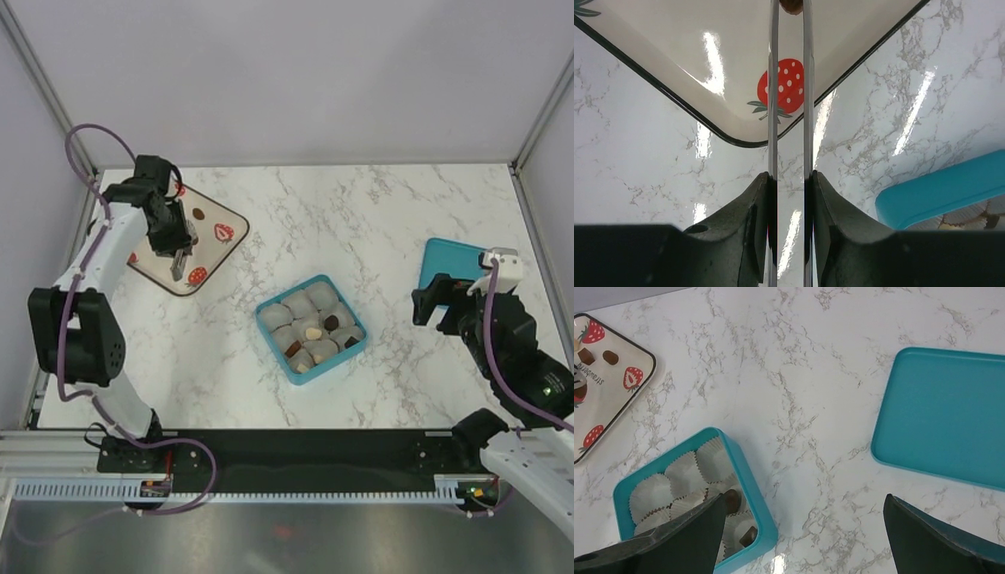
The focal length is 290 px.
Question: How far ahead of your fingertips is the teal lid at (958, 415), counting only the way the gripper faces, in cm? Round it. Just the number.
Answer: 21

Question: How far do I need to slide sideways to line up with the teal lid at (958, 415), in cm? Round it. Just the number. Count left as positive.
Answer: -20

